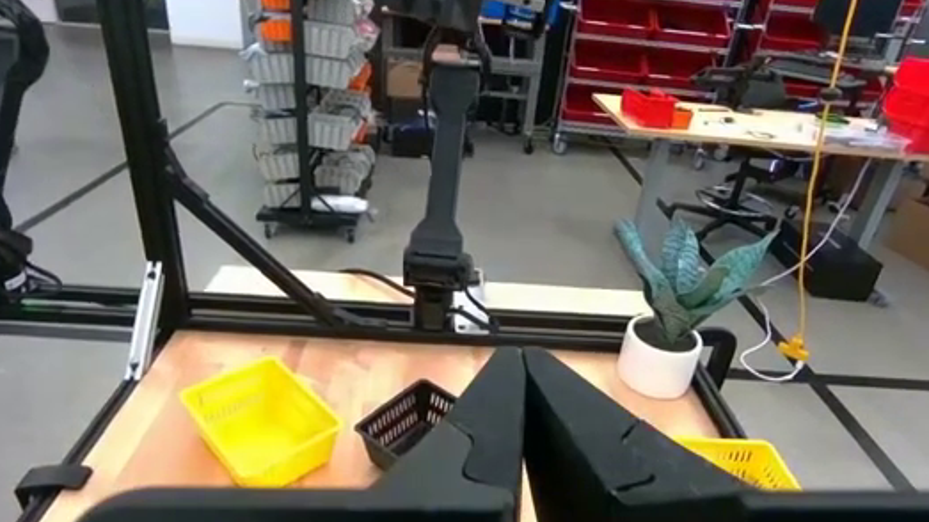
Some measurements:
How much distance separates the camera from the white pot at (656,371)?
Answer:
Close to 73.7 centimeters.
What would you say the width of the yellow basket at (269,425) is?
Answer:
Maybe 11.4 centimeters.
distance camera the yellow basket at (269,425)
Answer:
Estimated at 65.5 centimeters.
